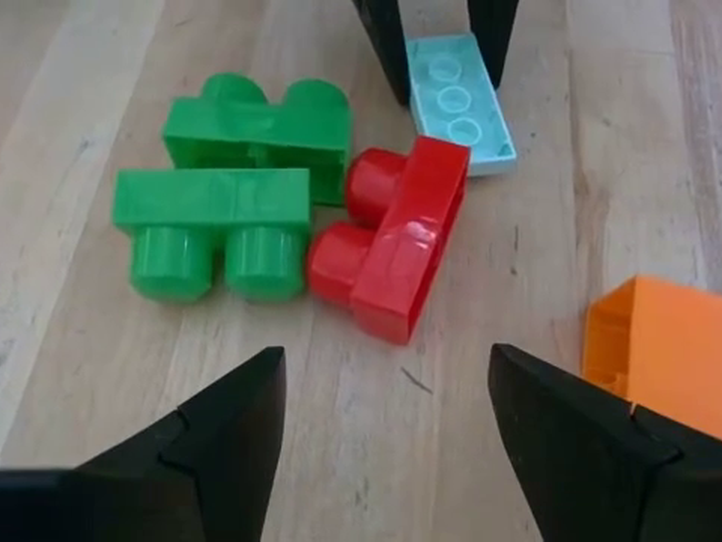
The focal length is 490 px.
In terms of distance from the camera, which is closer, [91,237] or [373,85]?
[91,237]

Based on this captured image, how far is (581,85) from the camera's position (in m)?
0.215

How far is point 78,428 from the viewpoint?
153 mm

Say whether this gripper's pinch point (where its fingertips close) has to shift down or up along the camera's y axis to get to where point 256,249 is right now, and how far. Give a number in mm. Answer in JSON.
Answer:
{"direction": "up", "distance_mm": 27}

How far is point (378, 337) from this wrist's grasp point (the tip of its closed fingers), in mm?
57

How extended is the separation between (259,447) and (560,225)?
149 millimetres

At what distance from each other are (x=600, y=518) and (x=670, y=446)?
0.015 meters

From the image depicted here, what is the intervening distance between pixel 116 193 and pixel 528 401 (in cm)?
13.4

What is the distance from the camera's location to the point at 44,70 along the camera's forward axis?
209mm

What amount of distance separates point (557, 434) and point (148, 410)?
5.10 inches

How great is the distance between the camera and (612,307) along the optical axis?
15.9 centimetres

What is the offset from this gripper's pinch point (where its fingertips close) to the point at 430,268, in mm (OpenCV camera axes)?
(17, -21, 47)

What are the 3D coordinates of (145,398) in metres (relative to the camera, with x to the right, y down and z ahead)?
(-0.072, 0.042, 0.158)

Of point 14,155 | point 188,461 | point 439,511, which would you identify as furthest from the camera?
point 14,155

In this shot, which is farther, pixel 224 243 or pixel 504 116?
pixel 504 116

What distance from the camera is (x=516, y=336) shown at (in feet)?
0.563

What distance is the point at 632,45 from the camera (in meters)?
0.225

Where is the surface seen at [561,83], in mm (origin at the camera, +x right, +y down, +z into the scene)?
(87, -81, 215)

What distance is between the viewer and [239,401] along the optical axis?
0.250ft

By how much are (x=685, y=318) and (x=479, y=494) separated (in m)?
0.080

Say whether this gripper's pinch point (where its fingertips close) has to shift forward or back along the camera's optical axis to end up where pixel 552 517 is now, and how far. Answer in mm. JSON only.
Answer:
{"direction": "back", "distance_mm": 28}

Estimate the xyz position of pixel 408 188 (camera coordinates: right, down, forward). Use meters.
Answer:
(0.015, -0.026, 0.154)

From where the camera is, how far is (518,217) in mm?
189

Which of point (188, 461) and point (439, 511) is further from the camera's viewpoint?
point (439, 511)

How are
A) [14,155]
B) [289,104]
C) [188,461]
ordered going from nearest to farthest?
[188,461]
[289,104]
[14,155]

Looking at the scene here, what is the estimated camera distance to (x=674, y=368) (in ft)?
0.453

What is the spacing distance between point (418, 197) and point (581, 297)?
0.240 ft
